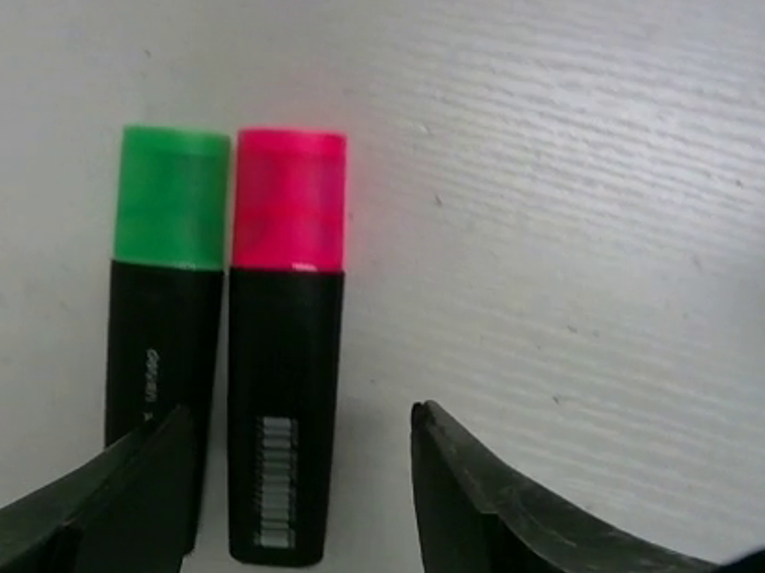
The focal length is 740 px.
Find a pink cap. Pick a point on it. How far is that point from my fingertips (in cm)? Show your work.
Where the fingertips would meet: pixel (301, 420), depth ≈ 14.9 cm
Pink cap: pixel (291, 201), depth ≈ 16.4 cm
Ahead = object depth − fingertip depth = 16.4 − 14.9 = 1.5 cm
Right of the fingertips ≈ -0.3 cm
Down from the fingertips ≈ -4.7 cm
Straight-line distance = √(ahead² + right² + down²) = √(1.5² + (-0.3)² + (-4.7)²) = 4.9 cm
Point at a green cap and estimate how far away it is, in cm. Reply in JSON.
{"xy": [174, 198], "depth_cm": 16.8}
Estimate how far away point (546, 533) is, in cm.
8.1
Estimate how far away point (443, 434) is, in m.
0.120
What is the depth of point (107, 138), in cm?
18.3
